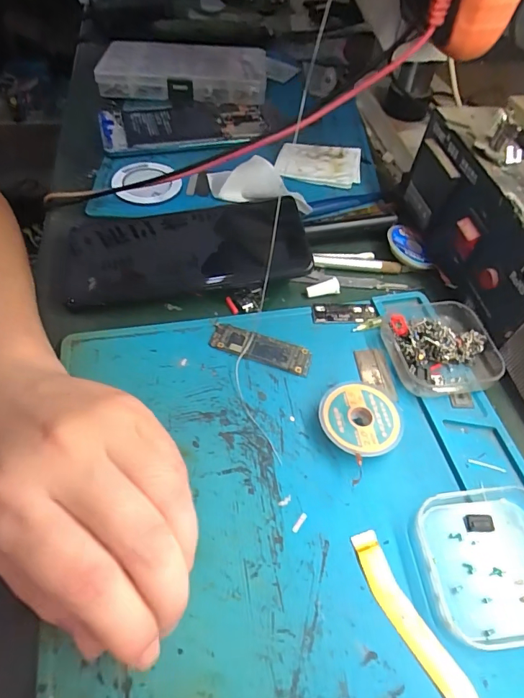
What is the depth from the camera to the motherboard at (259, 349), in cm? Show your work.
Opposite edges: (212, 332), (310, 365)
Physical size across the view ≈ 6.5 cm
Size in pixels = √((310 - 212)² + (365 - 332)²) = 103 px
Focal length ≈ 430 px
Depth = focal length · physical size / size in pixels = 430 · 6.5 / 103 = 27.1 cm
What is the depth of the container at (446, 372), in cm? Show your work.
Opposite edges: (386, 350), (498, 350)
Physical size across the view ≈ 7.1 cm
Size in pixels = 498 - 386 = 112 px
Depth = focal length · physical size / size in pixels = 430 · 7.1 / 112 = 27.3 cm
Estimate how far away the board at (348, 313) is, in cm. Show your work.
Opposite edges: (312, 314), (377, 313)
Physical size across the view ≈ 4.5 cm
Size in pixels = √((377 - 312)² + (314 - 313)²) = 65 px
Depth = focal length · physical size / size in pixels = 430 · 4.5 / 65 = 29.8 cm
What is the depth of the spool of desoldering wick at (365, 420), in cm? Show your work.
Opposite edges: (319, 420), (401, 420)
Physical size across the view ≈ 4.6 cm
Size in pixels = 401 - 319 = 82 px
Depth = focal length · physical size / size in pixels = 430 · 4.6 / 82 = 24.1 cm
